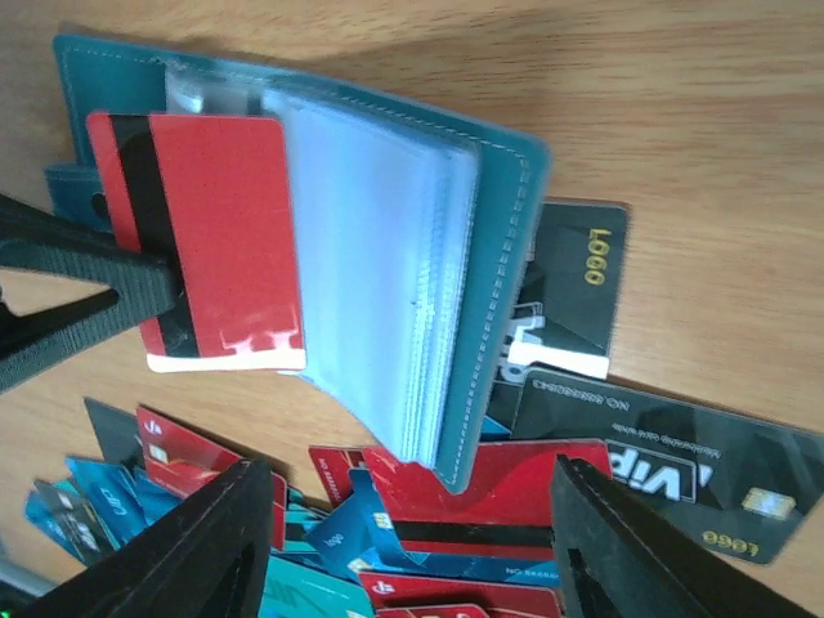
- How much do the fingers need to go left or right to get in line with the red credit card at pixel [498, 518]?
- right: 3.1 centimetres
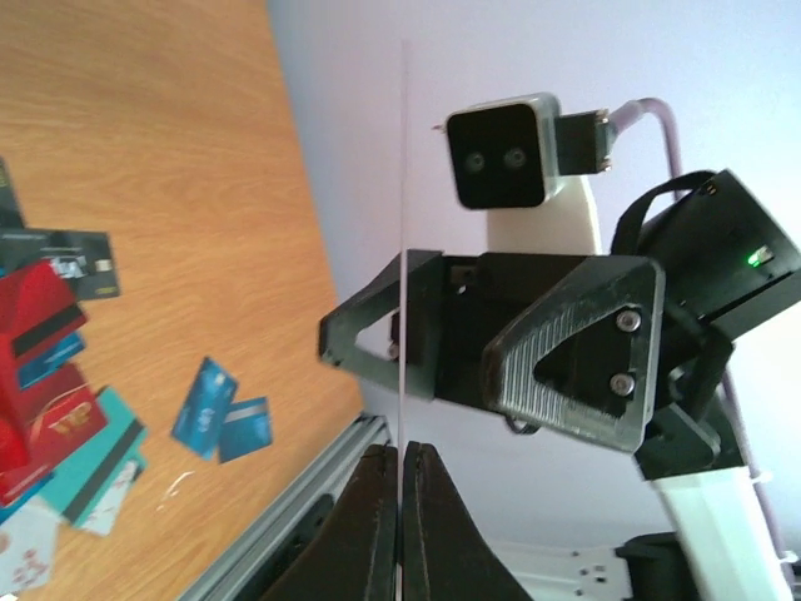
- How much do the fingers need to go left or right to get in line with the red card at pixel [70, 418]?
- left: 23.1 centimetres
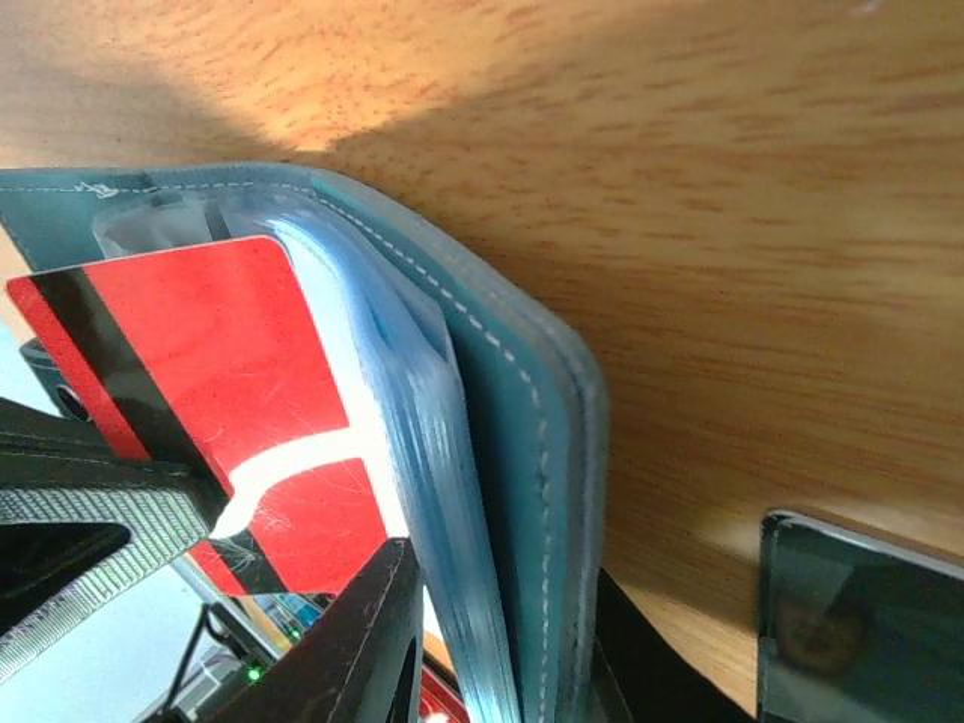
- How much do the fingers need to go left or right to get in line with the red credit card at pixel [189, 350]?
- left: 5.1 centimetres
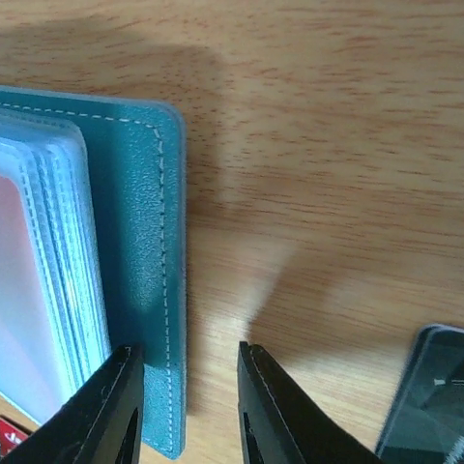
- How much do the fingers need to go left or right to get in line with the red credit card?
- left: 8.4 centimetres
